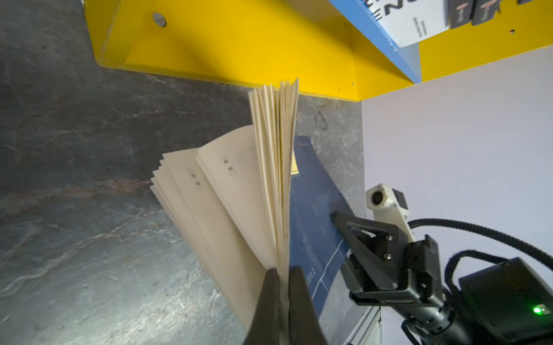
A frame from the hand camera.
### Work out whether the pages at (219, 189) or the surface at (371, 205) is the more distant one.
The surface at (371, 205).

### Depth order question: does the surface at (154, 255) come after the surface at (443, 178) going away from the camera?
No.

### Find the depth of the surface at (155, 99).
Approx. 6.3 inches.

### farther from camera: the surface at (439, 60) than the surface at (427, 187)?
No.

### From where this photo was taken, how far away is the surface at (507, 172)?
Approx. 16.0 inches.

